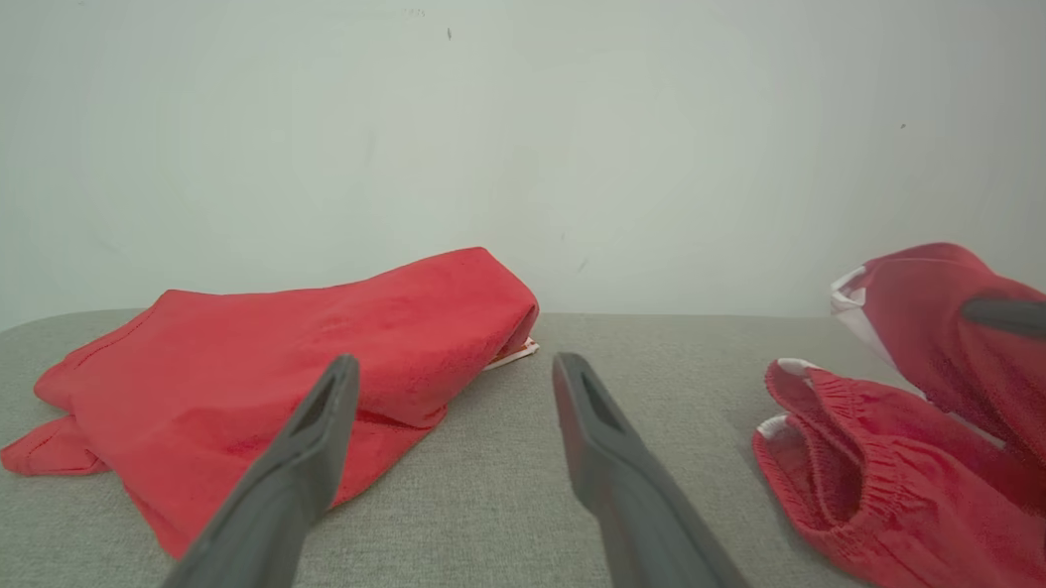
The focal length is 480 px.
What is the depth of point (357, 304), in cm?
31.5
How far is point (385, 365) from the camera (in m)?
0.251
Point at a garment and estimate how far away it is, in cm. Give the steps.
Location: (226, 382)
Endpoints: (23, 473), (536, 304)
Apparent size = √((536 − 23)² + (473 − 304)²) = 540 px
Actual size ≈ 30.3 cm
Depth = focal length × actual size ÷ apparent size = 480 × 30.3 ÷ 540 = 26.9 cm
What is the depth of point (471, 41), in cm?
50.7
